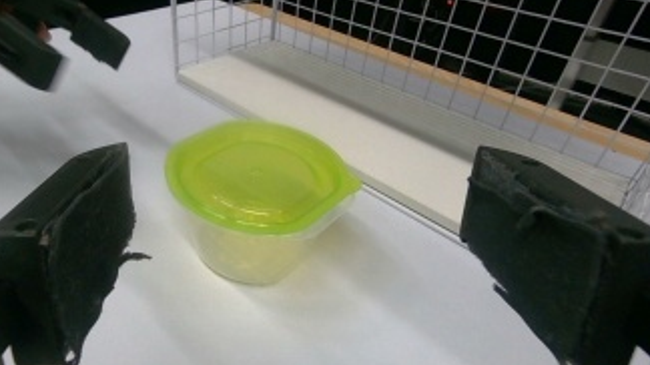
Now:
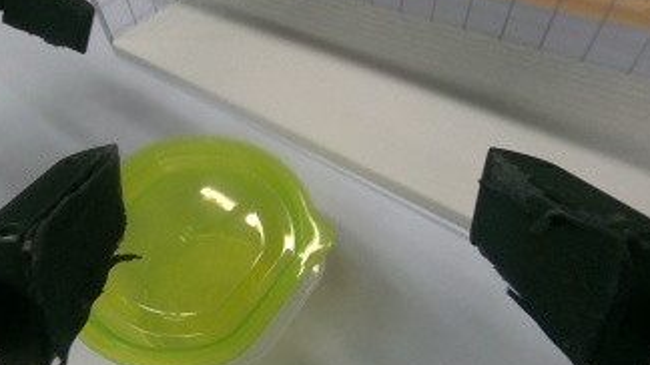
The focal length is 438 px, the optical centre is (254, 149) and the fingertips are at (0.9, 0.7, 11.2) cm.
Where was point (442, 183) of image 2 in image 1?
[435, 198]
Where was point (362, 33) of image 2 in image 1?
[374, 99]
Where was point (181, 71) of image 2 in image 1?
[233, 97]
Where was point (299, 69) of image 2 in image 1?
[325, 112]
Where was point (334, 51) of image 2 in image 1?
[352, 106]
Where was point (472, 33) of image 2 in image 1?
[453, 112]
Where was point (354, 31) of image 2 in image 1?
[368, 97]
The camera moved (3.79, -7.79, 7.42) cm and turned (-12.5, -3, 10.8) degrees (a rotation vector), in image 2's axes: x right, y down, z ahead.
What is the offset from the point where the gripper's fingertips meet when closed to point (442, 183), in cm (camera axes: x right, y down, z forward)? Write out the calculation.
Match in image 1: (435, 198)
Lens distortion: small
Without the rotation = (435, 198) rotated by (12.5, 3, -10.8) degrees = (461, 64)
Disparity in y = 64 - 183 = -119 px
Pixels from centre = 64 - 149 = -85 px
Depth = (focal length * move down - pixels from centre * move ahead) / disparity = (438 * (-7.79) - (-85) * 7.42) / (-119) = (-3412.02 - (-630.7)) / (-119) = -2781.32 / (-119) = 23.4 cm
Right of the camera = (x - centre x) * depth / focal length = (442 - 254) * 23.4 / 438 = 10.0 cm
Down from the camera = (y - centre y) * depth / focal length = (183 - 149) * 23.4 / 438 = 1.8 cm
From the fingertips = (right, down, depth) - fingertips = (10.0, 1.8, 23.4) - (0.9, 0.7, 11.2) = (9.1, 1.1, 12.2) cm
Between the fingers? no
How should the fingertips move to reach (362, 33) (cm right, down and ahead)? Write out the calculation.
Match in image 1: (374, 99)
Lens distortion: small
Without the rotation = (374, 99) rotated by (12.5, 3, -10.8) degrees = (385, -29)
Disparity in y = -29 - 33 = -62 px
Pixels from centre = -29 - 149 = -178 px
Depth = (focal length * move down - pixels from centre * move ahead) / disparity = (438 * (-7.79) - (-178) * 7.42) / (-62) = (-3412.02 - (-1320.76)) / (-62) = -2091.26 / (-62) = 33.7 cm
Right of the camera = (x - centre x) * depth / focal length = (362 - 254) * 33.7 / 438 = 8.3 cm
Down from the camera = (y - centre y) * depth / focal length = (33 - 149) * 33.7 / 438 = -8.9 cm
From the fingertips = (right, down, depth) - fingertips = (8.3, -8.9, 33.7) - (0.9, 0.7, 11.2) = (7.4, -9.6, 22.5) cm
Between the fingers? no
